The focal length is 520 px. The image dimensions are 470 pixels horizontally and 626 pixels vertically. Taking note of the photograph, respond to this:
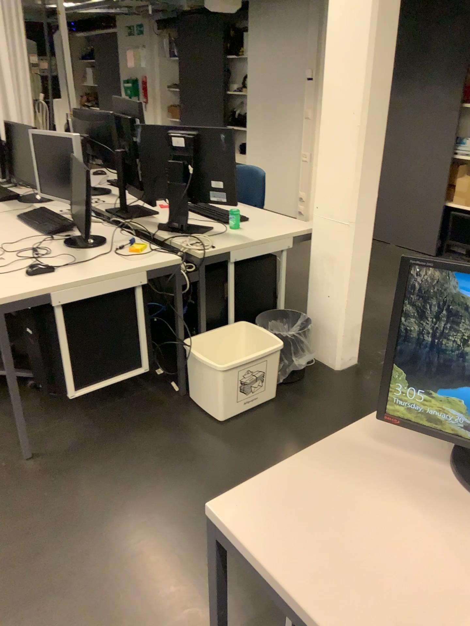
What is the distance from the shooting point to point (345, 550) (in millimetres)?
893

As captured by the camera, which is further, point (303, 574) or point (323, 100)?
point (323, 100)

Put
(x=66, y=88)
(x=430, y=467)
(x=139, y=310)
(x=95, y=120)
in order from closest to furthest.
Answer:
(x=430, y=467)
(x=139, y=310)
(x=95, y=120)
(x=66, y=88)

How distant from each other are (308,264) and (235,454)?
1125 mm

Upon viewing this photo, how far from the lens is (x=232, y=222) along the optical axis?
284 centimetres

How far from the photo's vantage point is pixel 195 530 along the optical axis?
1830mm

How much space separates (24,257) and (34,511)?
3.55 feet

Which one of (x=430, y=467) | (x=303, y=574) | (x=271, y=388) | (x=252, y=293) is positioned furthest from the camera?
(x=252, y=293)

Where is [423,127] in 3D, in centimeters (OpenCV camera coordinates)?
(160, -151, 441)

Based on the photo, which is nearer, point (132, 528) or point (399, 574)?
point (399, 574)

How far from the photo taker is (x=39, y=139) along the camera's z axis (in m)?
2.81

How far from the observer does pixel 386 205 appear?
15.7 ft

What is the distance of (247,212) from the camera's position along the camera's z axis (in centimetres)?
306

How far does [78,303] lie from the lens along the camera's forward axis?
217 centimetres

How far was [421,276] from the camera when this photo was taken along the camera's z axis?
3.21 feet

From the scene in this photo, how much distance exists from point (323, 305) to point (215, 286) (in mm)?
621

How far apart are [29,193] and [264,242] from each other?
1690 mm

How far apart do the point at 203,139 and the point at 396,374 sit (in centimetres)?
184

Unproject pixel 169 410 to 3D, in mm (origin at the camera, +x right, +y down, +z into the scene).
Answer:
(-314, 505, 2516)

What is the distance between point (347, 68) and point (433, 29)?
7.95 ft

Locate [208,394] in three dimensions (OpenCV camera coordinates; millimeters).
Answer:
(-119, 404, 2404)

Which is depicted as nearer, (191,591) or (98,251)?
(191,591)

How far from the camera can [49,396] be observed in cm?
245
